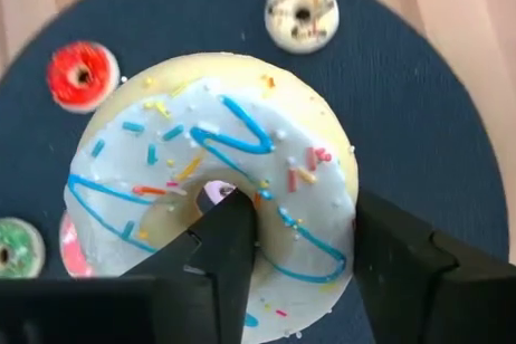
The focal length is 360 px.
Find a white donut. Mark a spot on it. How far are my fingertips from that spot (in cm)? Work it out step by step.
Where the fingertips would meet: at (306, 203), depth ≈ 10.9 cm
White donut: at (302, 7), depth ≈ 23.9 cm
Ahead = object depth - fingertip depth = 23.9 - 10.9 = 13.0 cm
Right of the fingertips ≈ 1.0 cm
Down from the fingertips ≈ -10.7 cm
Distance = √(ahead² + right² + down²) = √(13.0² + 1.0² + (-10.7)²) = 16.9 cm
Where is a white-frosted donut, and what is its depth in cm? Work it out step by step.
Pixel: (215, 118)
Opposite edges: (88, 126), (352, 246)
Apparent size = √((352 - 88)² + (246 - 126)²) = 290 px
Real size ≈ 7.1 cm
Depth = focal length · real size / apparent size = 360 · 7.1 / 290 = 8.8 cm
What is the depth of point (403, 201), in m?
0.23
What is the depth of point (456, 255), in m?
0.06
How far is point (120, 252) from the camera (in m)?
0.10
